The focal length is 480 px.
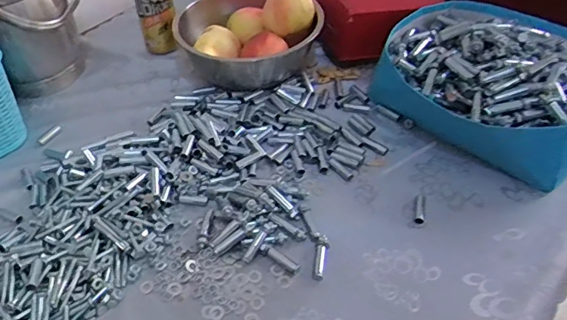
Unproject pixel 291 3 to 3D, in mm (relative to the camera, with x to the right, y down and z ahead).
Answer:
(11, -240, 750)

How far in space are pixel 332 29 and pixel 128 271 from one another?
52.1 cm

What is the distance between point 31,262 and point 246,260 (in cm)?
24.2

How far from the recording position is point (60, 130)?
2.332 ft

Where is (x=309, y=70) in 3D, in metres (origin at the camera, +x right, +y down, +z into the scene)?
(0.043, -0.149, 0.813)

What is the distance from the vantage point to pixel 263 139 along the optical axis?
0.695 m

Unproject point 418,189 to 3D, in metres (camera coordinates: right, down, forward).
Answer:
(0.173, 0.038, 0.639)

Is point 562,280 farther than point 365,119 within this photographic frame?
No

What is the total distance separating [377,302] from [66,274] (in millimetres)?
342

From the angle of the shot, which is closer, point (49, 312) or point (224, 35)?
point (49, 312)

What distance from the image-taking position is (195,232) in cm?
57.8

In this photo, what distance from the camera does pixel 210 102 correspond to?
738mm

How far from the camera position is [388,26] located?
790 mm

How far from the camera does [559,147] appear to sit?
1.969 ft

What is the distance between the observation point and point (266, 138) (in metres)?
0.696

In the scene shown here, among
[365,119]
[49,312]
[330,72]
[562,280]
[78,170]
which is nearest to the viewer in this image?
[49,312]

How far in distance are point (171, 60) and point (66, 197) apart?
0.347 metres

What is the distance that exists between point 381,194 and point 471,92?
167mm

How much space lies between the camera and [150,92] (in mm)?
760

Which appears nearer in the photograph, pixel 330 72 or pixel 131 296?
pixel 131 296

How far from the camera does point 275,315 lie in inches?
19.82

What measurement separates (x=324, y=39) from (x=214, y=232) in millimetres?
430

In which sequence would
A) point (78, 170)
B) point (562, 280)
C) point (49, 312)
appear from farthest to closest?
1. point (78, 170)
2. point (562, 280)
3. point (49, 312)
